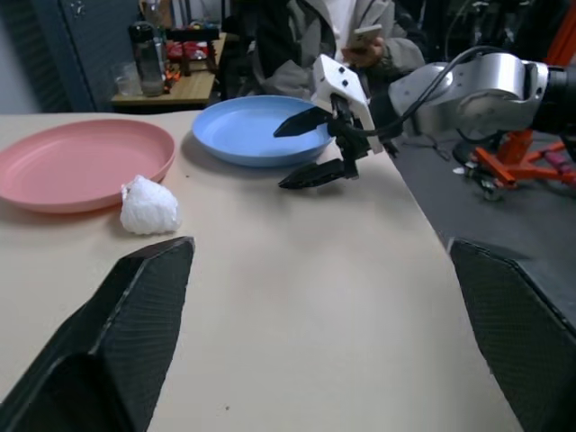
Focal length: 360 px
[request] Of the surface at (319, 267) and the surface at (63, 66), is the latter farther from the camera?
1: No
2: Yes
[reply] 2
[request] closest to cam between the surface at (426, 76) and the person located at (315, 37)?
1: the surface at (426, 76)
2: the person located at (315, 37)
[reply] 1
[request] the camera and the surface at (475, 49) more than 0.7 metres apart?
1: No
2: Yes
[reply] 1
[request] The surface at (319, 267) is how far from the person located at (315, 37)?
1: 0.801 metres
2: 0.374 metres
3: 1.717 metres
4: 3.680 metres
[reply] 1
